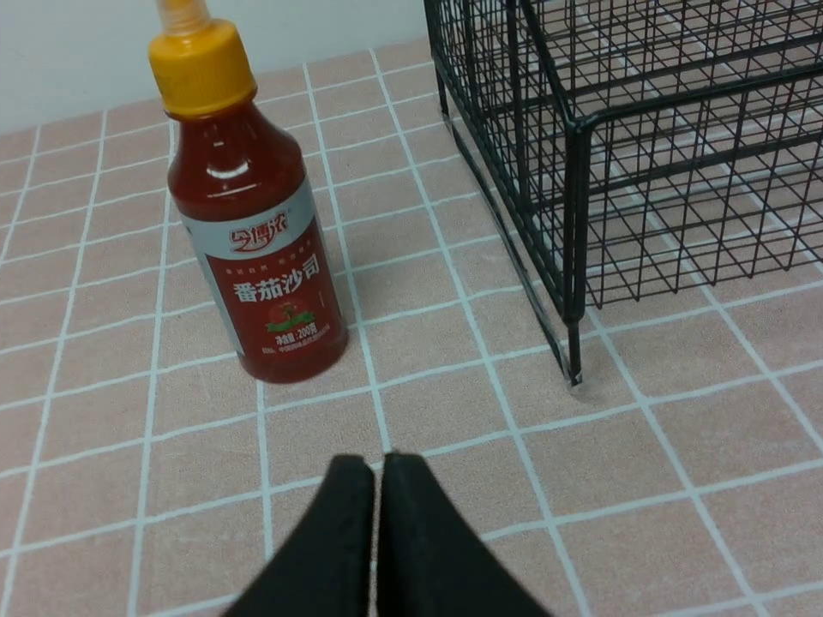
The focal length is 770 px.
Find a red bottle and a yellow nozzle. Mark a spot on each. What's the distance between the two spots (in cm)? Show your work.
Red bottle: at (237, 178), depth ~ 26.3 cm
Yellow nozzle: at (195, 54), depth ~ 24.0 cm
Gap in the image plane ~ 3.5 cm
Depth gap = 26.3 - 24.0 = 2.3 cm
Total distance = sqrt(gap in the image plane**2 + depth gap**2) = sqrt(3.5**2 + 2.3**2) = 4.2 cm
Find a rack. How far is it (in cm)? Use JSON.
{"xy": [671, 105], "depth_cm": 22.1}
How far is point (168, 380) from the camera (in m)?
0.347
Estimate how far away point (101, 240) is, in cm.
44.1
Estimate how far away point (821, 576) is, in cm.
23.4
